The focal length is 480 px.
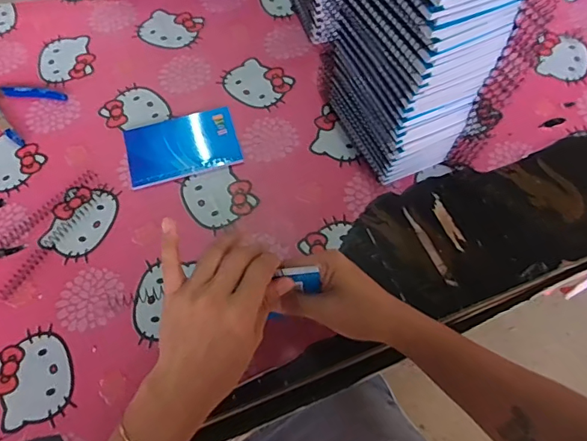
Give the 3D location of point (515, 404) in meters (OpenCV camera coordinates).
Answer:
(0.184, 0.151, 0.428)

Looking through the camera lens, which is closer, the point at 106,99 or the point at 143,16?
the point at 106,99

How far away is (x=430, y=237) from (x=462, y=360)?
0.14m

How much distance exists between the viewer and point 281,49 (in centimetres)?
63.5

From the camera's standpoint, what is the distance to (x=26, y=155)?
0.56m

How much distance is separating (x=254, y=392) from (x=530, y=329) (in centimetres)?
120.5

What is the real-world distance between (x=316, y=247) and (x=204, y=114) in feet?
0.71

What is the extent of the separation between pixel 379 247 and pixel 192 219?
0.21 m

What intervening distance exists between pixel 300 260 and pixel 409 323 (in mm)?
108

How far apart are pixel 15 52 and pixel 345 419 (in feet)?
2.19

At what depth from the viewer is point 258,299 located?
38.3cm

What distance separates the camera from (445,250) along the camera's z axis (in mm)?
526

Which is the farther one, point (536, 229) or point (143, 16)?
point (143, 16)

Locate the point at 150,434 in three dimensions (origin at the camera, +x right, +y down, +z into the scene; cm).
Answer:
(-10.5, 15.3, 36.0)

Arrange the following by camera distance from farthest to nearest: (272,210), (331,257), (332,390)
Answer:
(272,210), (332,390), (331,257)

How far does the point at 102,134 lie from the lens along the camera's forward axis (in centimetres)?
57.2

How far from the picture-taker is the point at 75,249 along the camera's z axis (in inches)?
20.14

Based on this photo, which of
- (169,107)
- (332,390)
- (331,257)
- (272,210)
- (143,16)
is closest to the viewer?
(331,257)

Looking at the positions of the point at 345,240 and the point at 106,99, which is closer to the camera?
the point at 345,240

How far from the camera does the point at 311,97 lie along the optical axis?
60.3 centimetres

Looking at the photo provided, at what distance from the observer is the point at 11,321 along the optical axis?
18.82 inches

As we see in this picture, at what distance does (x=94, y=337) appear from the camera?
47.6 cm

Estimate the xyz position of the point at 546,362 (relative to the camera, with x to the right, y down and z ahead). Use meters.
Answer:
(0.696, 0.385, 1.412)
